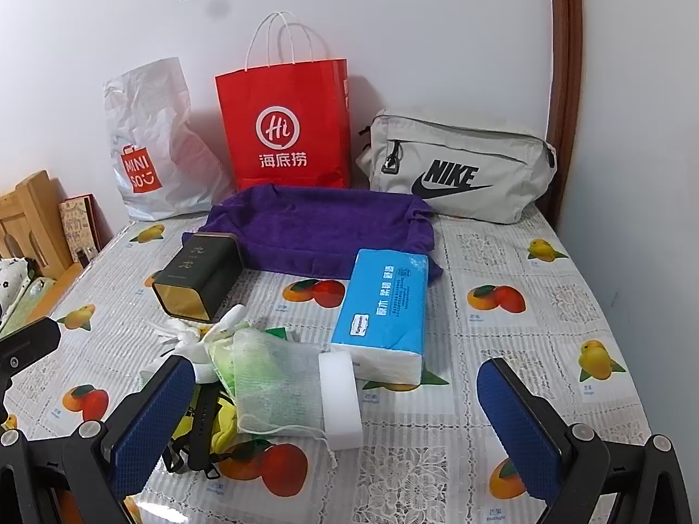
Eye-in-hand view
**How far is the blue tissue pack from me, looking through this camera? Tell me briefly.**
The camera is 322 mm from the blue tissue pack.

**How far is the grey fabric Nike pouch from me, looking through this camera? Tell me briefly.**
The camera is 534 mm from the grey fabric Nike pouch.

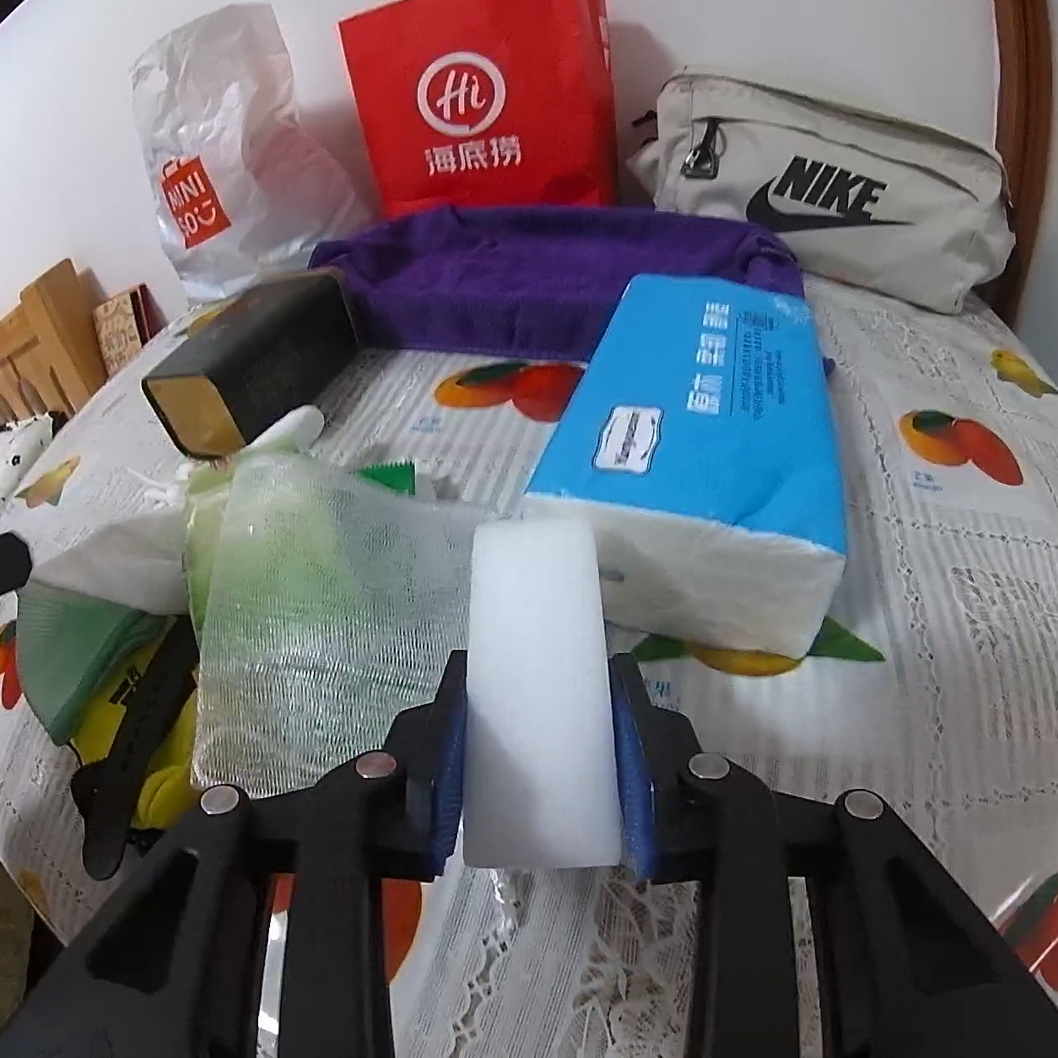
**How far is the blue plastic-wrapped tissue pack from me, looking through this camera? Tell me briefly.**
The camera is 137 mm from the blue plastic-wrapped tissue pack.

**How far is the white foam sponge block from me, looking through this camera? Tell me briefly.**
The camera is 89 mm from the white foam sponge block.

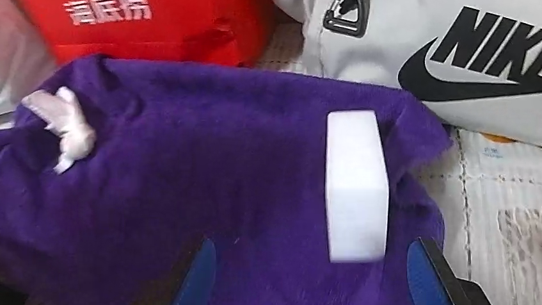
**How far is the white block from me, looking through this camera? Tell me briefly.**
The camera is 204 mm from the white block.

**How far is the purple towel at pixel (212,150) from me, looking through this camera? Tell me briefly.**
The camera is 298 mm from the purple towel at pixel (212,150).

